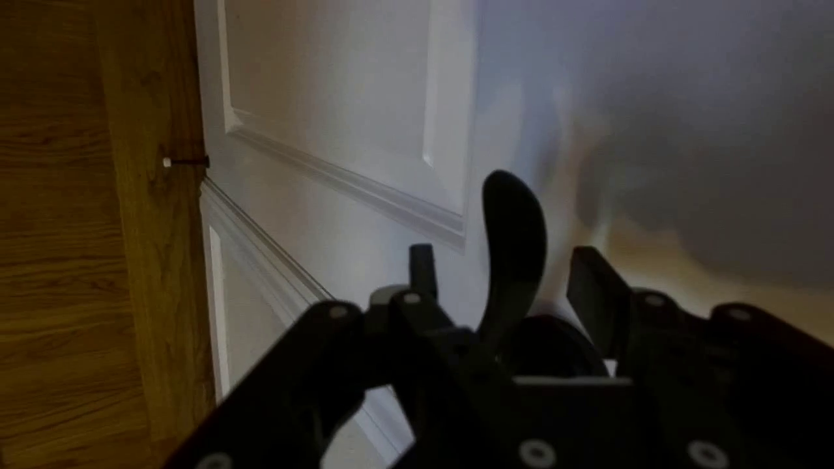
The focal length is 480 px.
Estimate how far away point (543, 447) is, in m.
0.069
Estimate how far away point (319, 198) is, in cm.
48.4
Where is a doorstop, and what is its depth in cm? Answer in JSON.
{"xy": [185, 162], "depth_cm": 106.2}
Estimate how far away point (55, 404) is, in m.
1.033
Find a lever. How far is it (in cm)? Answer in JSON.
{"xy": [514, 240], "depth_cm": 16.9}
